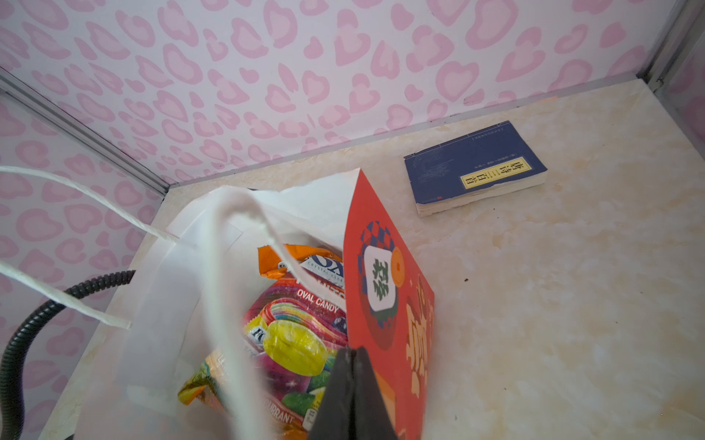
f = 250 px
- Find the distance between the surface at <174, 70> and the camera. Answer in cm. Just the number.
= 49.9
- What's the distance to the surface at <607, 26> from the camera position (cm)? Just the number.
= 37.0
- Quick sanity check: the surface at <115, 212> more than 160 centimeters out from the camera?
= no
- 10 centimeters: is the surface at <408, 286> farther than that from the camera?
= yes
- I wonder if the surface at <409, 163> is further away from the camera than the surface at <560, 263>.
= yes
